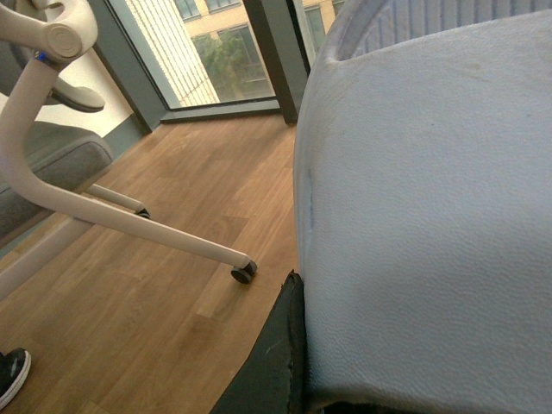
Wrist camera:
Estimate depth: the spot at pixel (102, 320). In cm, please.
The camera is 85.5 centimeters from the spot at pixel (102, 320).
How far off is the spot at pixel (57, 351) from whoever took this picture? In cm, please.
About 83.4 centimeters from the camera.
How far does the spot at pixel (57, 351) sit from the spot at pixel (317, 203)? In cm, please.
The distance is about 99.6 centimeters.
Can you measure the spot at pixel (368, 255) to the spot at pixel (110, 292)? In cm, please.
99.7 centimeters
